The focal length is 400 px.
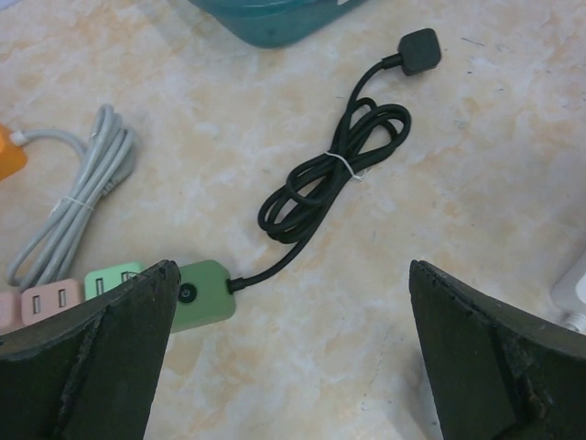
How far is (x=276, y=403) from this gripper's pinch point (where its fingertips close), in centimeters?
19.9

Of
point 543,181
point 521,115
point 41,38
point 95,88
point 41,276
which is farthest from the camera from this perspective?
point 41,38

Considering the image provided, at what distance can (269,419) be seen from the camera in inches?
11.89

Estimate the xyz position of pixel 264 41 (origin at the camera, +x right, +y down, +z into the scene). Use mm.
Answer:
(-29, -181, 400)

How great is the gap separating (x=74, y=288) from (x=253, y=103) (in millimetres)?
234

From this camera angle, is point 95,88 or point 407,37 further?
point 95,88

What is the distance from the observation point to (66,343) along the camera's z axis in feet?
0.249

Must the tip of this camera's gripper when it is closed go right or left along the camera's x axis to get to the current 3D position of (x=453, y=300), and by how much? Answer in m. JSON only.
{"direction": "right", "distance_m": 0.045}

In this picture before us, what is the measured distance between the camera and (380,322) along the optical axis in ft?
1.051

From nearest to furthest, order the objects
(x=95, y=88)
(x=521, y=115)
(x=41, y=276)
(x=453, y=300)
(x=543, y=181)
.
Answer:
(x=453, y=300) < (x=41, y=276) < (x=543, y=181) < (x=521, y=115) < (x=95, y=88)

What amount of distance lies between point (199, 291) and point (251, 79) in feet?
0.737

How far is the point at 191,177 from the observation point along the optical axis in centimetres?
37.3

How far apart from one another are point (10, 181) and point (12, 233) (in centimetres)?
5.5

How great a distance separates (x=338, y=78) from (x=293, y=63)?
0.163 feet

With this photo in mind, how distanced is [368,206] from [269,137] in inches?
4.56

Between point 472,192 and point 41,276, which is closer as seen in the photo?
point 41,276

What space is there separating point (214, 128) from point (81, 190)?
0.437ft

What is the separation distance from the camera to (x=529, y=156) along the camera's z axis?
35.9 centimetres

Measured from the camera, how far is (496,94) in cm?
38.2

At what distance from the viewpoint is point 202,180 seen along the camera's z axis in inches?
14.62

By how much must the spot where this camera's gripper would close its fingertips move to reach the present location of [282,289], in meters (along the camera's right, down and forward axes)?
(-0.009, 0.039, 0.185)

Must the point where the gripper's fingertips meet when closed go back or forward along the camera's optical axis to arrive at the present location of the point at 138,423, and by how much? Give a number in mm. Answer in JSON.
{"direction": "back", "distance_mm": 37}

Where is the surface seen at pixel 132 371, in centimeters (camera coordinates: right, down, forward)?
(-4.4, 4.1, 10.7)

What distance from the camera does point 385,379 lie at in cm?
30.6

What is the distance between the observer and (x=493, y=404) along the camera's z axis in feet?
0.291

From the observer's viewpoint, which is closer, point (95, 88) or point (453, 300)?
point (453, 300)

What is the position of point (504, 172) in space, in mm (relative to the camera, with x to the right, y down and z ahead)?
(191, -43, 355)
